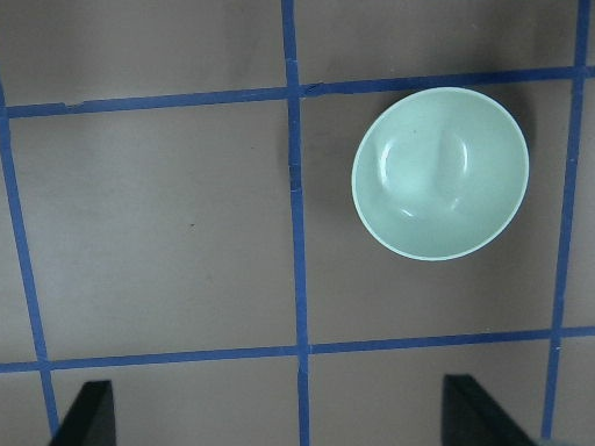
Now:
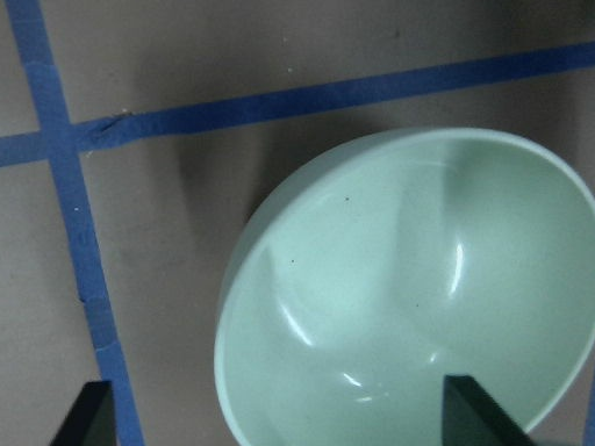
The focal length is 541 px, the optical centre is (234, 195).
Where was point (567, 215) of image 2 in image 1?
[510, 135]
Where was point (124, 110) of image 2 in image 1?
[320, 81]
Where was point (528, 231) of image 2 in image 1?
[496, 147]
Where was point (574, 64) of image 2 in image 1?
[532, 78]
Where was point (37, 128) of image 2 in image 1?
[285, 85]
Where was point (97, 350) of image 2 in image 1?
[291, 191]
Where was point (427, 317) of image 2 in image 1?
[451, 197]
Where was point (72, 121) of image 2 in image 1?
[299, 83]
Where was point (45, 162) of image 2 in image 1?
[286, 99]
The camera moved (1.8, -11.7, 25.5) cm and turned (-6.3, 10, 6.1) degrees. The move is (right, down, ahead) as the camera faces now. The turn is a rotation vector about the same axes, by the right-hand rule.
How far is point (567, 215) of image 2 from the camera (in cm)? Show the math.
Match in image 1: (510, 135)
Lens distortion: small
With the camera's turn undone = (510, 135) rotated by (6.3, -10, -6.1) degrees = (394, 57)
Shift in x = 394 - 567 = -173 px
Pixels from centre = 394 - 234 = 160 px
Depth = (focal length * move right - pixels from centre * move ahead) / shift = (541 * 1.8 - 160 * 25.5) / (-173) = (973.8 - 4080) / (-173) = -3106.2 / (-173) = 18.0 cm
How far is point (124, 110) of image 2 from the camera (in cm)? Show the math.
Match in image 1: (320, 81)
Lens distortion: small
With the camera's turn undone = (320, 81) rotated by (6.3, -10, -6.1) degrees = (210, 15)
Shift in y = 15 - 110 = -95 px
Pixels from centre = 15 - 195 = -180 px
Depth = (focal length * move down - pixels from centre * move ahead) / shift = (541 * (-11.7) - (-180) * 25.5) / (-95) = (-6329.7 - (-4590)) / (-95) = -1739.7 / (-95) = 18.3 cm
